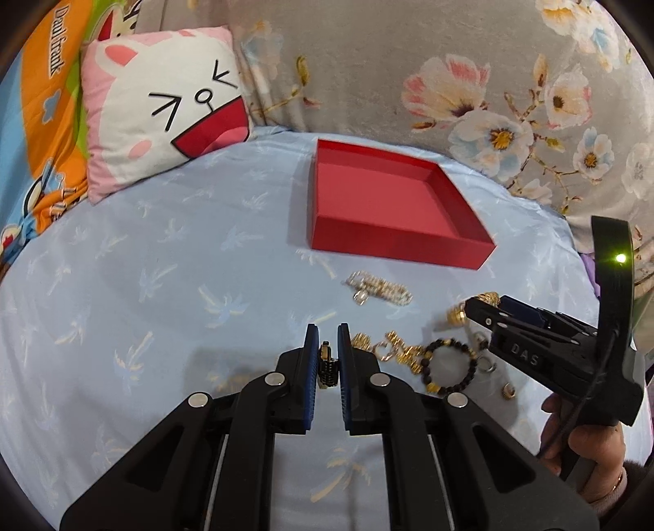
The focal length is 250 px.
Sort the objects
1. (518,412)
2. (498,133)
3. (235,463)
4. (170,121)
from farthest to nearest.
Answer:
(498,133) > (170,121) > (518,412) > (235,463)

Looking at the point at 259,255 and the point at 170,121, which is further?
the point at 170,121

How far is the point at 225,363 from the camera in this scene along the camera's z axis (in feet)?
0.563

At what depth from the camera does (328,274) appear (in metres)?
0.260

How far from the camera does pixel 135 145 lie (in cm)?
28.1

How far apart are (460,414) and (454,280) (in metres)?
0.272

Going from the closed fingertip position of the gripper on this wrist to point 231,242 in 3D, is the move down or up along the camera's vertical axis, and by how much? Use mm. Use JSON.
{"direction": "up", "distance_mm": 61}

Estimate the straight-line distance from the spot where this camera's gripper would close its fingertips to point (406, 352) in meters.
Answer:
0.113

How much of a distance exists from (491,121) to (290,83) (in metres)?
0.463

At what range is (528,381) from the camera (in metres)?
0.193

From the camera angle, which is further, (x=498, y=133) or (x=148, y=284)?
(x=498, y=133)

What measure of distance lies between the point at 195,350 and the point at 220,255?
110 millimetres

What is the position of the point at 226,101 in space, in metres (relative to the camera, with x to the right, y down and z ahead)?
(-0.193, -0.314, 0.379)

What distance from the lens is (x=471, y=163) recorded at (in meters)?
0.519

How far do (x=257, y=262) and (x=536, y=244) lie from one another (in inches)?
20.65

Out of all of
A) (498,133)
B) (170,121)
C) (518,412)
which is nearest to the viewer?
(518,412)

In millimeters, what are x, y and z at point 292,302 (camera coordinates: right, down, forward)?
(-32, 34, 226)

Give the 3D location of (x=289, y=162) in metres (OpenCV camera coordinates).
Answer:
(-0.068, -0.184, 0.423)

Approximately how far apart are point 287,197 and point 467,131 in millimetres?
451

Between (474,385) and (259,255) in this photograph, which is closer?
(474,385)

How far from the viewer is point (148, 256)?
0.226 metres

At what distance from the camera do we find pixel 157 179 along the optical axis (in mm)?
340

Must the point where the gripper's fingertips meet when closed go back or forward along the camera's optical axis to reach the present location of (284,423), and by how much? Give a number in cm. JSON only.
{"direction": "back", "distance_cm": 6.8}

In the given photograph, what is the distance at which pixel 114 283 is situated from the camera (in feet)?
0.627

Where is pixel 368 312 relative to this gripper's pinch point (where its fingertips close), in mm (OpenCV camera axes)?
(39, 10, 104)

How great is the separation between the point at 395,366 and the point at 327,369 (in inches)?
4.28

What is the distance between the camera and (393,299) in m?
0.247
